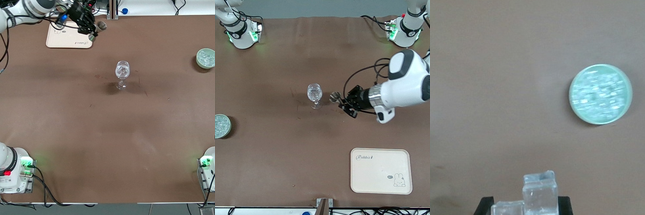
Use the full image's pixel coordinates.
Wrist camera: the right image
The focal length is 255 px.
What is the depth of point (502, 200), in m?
0.65
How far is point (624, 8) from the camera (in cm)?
61.1
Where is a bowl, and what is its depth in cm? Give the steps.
Location: (601, 95)
Edges: (569, 94), (632, 94)
Size in the image = 632 - 569 = 63 px
Real size ≈ 14.3 cm
Distance from the camera = focal length · real size / size in the image = 255 · 14.3 / 63 = 57.9 cm
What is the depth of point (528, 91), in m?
0.63
